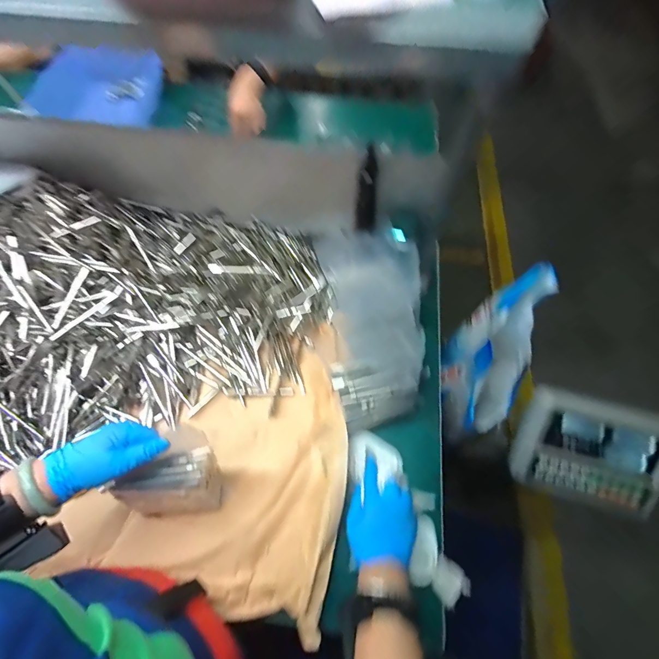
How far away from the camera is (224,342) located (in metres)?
0.616

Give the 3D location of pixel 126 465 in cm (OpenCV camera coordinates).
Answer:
(-22.3, 14.9, 37.6)

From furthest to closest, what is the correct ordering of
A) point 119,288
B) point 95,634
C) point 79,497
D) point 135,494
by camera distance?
point 119,288, point 79,497, point 135,494, point 95,634

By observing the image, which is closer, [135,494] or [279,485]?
[135,494]

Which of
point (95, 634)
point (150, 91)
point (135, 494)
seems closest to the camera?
point (95, 634)

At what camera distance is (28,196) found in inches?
23.93

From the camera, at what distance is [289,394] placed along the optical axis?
22.80 inches

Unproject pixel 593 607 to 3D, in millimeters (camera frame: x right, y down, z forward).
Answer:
(991, 1042, 1287)

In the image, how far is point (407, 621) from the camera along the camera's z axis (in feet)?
1.158

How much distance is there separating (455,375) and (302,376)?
692 mm

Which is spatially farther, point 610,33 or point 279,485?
point 610,33

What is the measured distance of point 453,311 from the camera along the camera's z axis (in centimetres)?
184.0

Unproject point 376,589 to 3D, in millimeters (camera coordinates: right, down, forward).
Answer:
(54, 296, 390)

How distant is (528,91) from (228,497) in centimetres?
275.3

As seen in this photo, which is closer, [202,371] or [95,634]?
[95,634]

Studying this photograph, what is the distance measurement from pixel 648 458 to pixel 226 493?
71.9 centimetres

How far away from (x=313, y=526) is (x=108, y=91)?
1.272 m

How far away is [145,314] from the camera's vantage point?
60.6 centimetres

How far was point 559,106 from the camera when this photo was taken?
209.3 cm

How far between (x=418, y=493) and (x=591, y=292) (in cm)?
220.0

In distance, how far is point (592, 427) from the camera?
606mm

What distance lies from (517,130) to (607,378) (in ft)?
5.352

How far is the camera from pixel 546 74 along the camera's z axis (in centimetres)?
205.9
